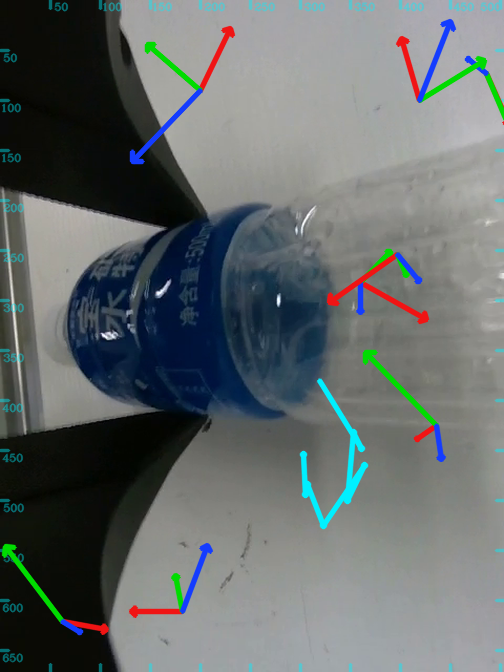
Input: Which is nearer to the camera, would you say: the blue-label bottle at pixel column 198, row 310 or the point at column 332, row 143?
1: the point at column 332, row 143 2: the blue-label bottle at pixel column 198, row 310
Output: 2
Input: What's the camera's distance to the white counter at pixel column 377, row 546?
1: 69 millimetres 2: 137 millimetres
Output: 2
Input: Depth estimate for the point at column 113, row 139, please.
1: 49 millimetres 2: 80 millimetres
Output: 2
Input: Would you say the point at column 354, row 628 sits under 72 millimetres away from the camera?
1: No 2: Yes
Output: 1
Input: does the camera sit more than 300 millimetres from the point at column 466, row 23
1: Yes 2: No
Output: 2
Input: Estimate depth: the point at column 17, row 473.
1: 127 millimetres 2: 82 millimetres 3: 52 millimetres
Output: 2
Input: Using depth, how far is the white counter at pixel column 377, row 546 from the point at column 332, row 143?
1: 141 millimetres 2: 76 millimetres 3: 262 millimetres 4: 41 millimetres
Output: 1
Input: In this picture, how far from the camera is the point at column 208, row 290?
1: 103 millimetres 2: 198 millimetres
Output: 1
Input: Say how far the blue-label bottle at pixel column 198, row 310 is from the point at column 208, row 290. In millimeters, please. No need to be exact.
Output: 6 millimetres
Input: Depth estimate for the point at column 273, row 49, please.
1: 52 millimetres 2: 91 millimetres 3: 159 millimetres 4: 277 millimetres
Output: 3
